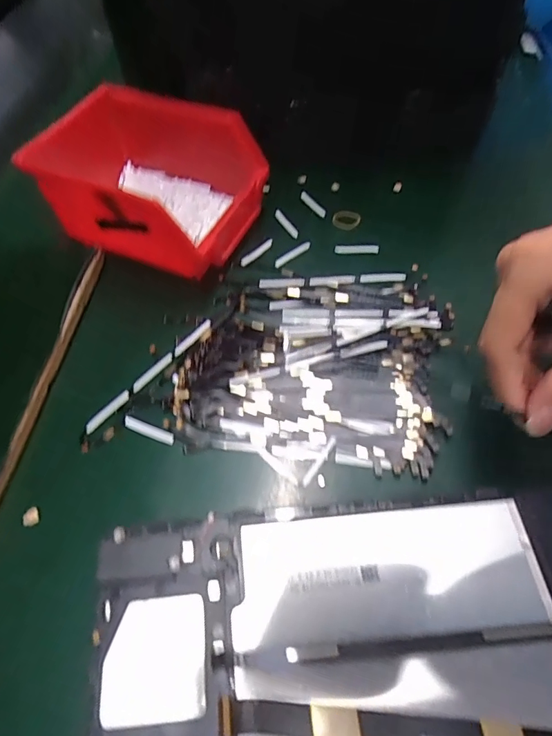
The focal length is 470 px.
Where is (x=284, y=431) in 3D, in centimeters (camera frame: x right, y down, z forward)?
(0.5, 3.7, 27.2)

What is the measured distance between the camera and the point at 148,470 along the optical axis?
10.49 inches

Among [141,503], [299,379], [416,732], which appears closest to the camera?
[416,732]

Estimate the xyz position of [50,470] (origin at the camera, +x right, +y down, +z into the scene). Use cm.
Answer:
(-12.8, 5.8, 26.3)

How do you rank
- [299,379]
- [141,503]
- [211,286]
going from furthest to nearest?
[211,286], [299,379], [141,503]

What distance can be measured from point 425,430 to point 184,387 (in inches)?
5.66

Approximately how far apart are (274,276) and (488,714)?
0.269 meters

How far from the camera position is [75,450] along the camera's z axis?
26.9 centimetres

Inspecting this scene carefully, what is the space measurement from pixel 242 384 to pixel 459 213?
29.2 cm

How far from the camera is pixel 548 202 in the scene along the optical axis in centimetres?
44.8

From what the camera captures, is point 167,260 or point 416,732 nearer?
point 416,732

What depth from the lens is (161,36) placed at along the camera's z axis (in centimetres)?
40.2

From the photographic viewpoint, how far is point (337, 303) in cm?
32.9

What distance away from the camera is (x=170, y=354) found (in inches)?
11.99

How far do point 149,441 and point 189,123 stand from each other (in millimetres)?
238

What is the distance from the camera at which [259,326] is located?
0.316 meters

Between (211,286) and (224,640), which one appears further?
(211,286)

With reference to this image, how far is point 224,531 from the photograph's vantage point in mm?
216

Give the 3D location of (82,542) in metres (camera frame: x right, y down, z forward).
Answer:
(-0.103, 0.093, 0.247)

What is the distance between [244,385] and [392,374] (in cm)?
9.1

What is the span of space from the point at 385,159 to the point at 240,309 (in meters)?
0.193

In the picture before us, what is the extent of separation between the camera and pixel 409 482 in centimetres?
25.4

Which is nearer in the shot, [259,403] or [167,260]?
[259,403]
